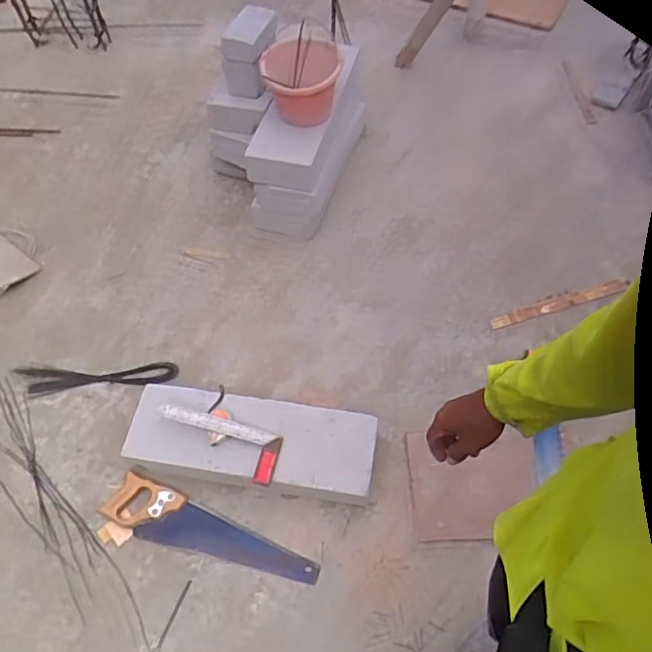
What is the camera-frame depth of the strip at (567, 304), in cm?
157.1
